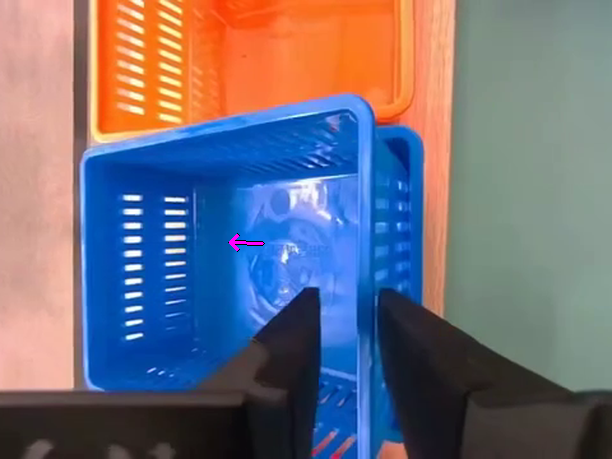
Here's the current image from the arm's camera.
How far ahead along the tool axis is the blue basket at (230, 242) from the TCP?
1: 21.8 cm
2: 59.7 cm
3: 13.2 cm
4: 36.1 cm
3
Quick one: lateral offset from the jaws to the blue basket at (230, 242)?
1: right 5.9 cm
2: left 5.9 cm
2
